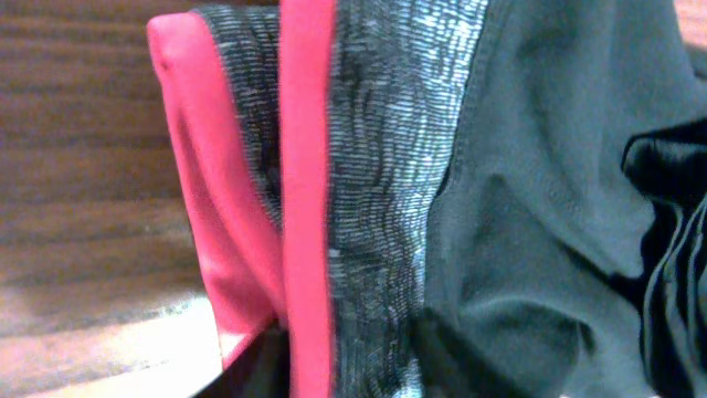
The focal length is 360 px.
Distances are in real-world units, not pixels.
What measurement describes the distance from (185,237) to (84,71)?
0.044 metres

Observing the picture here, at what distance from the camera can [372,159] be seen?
0.089 meters

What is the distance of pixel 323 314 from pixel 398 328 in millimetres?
25

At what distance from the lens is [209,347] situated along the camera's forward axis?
0.106 metres

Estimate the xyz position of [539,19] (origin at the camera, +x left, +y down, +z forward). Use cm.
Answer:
(-6.4, -6.3, 12.4)

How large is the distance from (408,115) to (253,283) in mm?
57

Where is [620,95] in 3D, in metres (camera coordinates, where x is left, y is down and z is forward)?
(-0.116, -0.046, 0.156)

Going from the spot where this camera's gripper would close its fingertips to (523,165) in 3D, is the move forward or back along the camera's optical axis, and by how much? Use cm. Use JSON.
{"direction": "forward", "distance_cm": 3.5}

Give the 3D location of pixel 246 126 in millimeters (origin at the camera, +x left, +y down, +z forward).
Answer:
(25, -16, 81)

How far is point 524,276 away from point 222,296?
0.109 meters

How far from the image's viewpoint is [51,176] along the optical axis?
80 mm

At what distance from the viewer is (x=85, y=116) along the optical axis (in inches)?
3.16

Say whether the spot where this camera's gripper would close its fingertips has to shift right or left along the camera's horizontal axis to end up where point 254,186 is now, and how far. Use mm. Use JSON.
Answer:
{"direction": "left", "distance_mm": 23}

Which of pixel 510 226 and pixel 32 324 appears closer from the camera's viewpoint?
pixel 32 324

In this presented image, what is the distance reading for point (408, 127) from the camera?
94 millimetres

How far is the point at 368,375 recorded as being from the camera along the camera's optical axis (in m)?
0.088

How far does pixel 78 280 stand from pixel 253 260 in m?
0.045

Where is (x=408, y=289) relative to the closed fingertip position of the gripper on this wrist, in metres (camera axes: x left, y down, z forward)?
(-0.015, -0.009, 0.003)

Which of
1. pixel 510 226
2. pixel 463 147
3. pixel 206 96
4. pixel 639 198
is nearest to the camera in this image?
pixel 206 96

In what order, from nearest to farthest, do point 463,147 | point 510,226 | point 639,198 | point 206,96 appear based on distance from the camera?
point 206,96 < point 463,147 < point 510,226 < point 639,198

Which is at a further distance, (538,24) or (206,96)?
(538,24)

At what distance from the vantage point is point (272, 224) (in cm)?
8.5

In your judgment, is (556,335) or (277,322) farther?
(556,335)

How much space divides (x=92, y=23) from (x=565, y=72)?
14.3cm

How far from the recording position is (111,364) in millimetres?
95

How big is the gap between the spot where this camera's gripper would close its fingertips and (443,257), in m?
0.041

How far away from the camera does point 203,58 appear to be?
7.6cm
